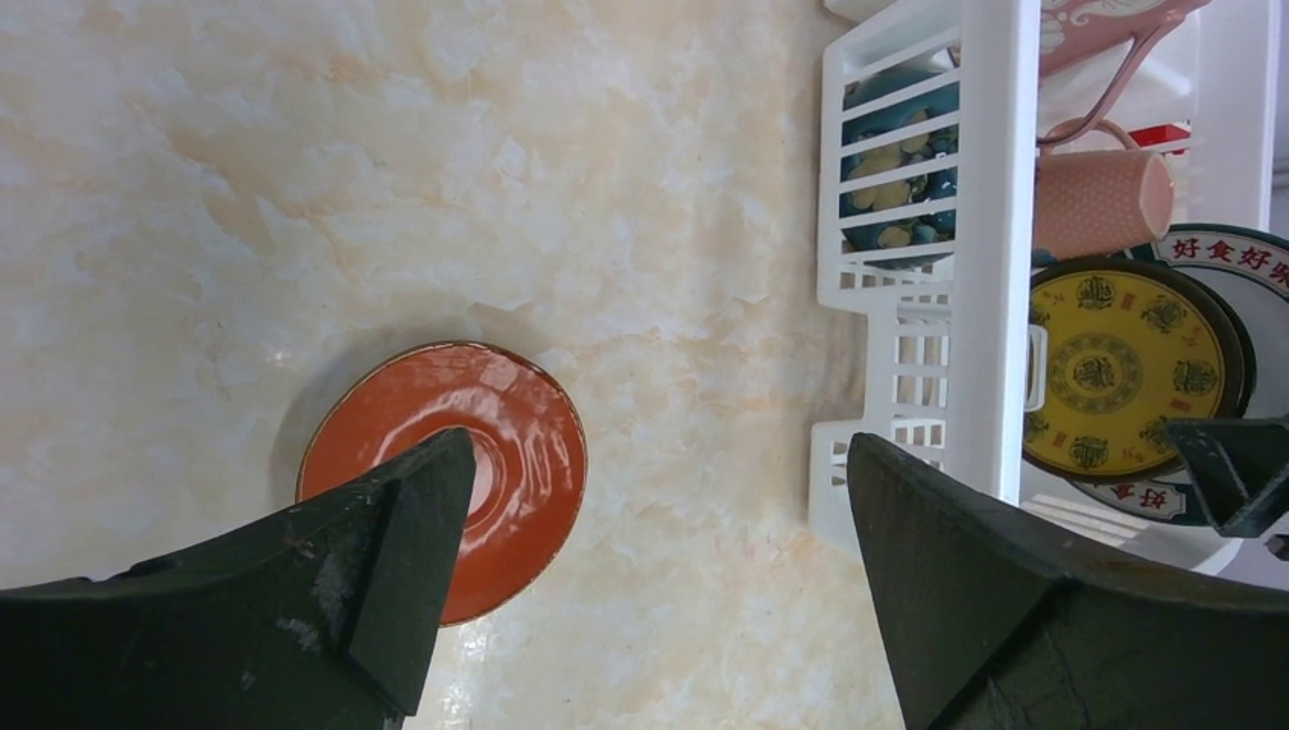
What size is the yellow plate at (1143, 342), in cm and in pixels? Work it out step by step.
True size: about 14.2 cm
Edges: (1130, 479), (1141, 263)
Size in the image = sqrt((1141 - 1130)^2 + (479 - 263)^2) = 216 px
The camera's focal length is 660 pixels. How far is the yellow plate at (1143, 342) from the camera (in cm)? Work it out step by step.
Distance from the camera = focal length * true size / size in the image = 660 * 14.2 / 216 = 43.4 cm
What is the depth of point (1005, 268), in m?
0.268
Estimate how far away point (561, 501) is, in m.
0.302
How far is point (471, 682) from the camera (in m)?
0.299
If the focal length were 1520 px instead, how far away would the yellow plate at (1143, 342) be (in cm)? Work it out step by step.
Distance from the camera = focal length * true size / size in the image = 1520 * 14.2 / 216 = 99.9 cm
